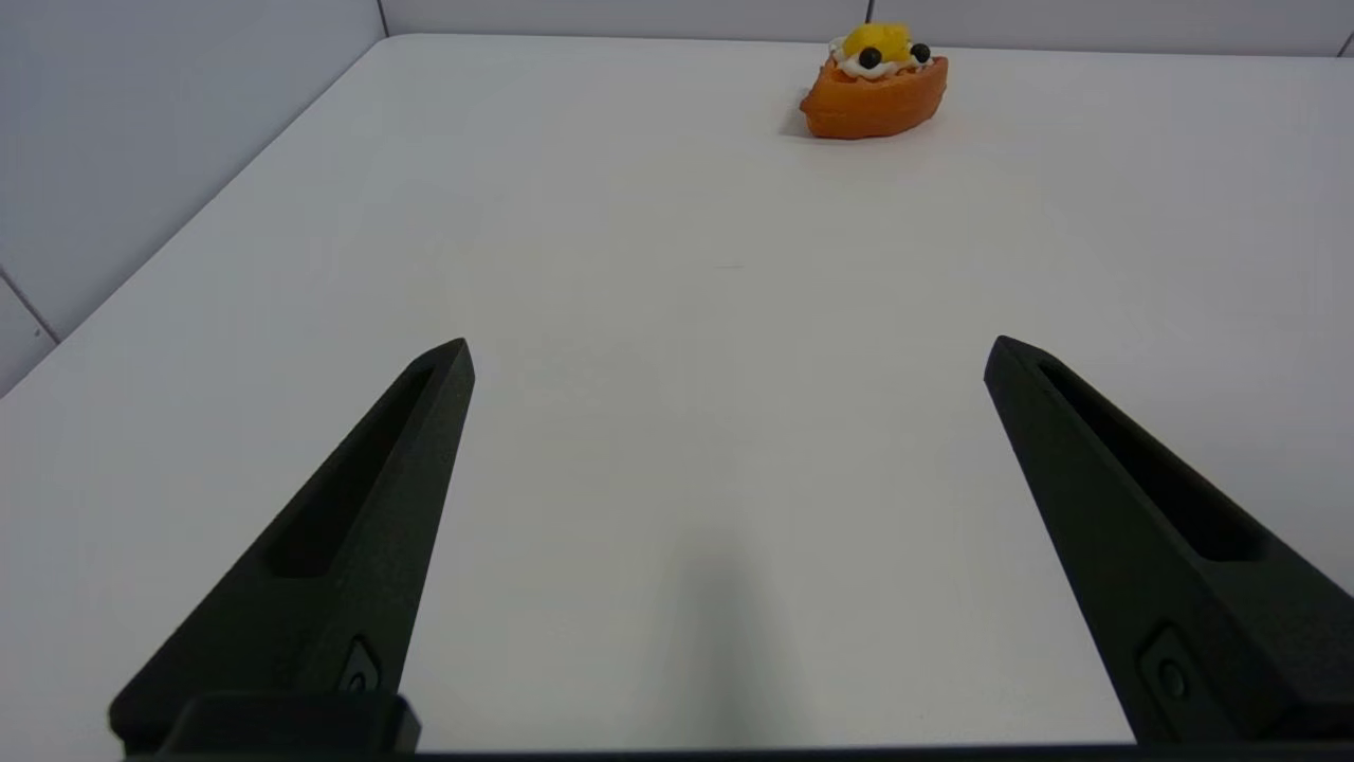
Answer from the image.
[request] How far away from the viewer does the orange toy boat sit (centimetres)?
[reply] Roughly 41.0 cm.
